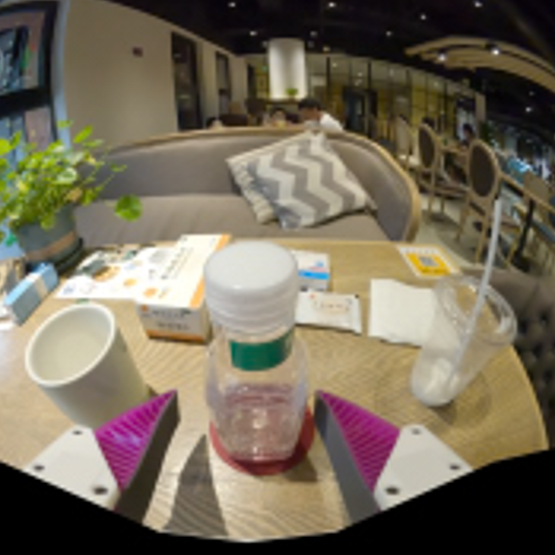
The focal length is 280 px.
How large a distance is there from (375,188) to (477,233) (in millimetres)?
2214

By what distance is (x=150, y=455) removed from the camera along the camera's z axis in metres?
0.09

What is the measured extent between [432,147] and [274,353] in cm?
276.0

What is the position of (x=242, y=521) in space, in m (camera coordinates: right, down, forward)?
(-0.019, 0.176, 0.139)

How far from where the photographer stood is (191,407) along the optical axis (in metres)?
0.22

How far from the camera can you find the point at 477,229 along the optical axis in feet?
8.11

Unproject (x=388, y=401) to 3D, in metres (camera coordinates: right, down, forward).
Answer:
(0.109, 0.116, 0.232)

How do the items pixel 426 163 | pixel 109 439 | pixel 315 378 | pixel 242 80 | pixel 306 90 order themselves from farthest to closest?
1. pixel 242 80
2. pixel 306 90
3. pixel 426 163
4. pixel 315 378
5. pixel 109 439

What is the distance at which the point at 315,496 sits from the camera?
0.16 m

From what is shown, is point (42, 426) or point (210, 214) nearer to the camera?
point (42, 426)

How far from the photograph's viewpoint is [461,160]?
3.00m

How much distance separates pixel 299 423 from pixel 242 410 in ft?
0.15

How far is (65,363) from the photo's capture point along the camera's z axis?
0.18 meters

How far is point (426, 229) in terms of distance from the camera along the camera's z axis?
7.659 ft

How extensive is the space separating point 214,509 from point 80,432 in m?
0.13

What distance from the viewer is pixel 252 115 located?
12.194ft

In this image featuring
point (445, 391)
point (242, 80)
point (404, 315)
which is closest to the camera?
point (445, 391)

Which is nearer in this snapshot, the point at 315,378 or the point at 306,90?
the point at 315,378

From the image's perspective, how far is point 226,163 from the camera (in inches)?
49.15

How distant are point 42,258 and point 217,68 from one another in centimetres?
535.6

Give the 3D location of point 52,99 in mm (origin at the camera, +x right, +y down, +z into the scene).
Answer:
(-1396, -1205, 1010)

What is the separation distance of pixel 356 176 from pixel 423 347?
42.11 inches
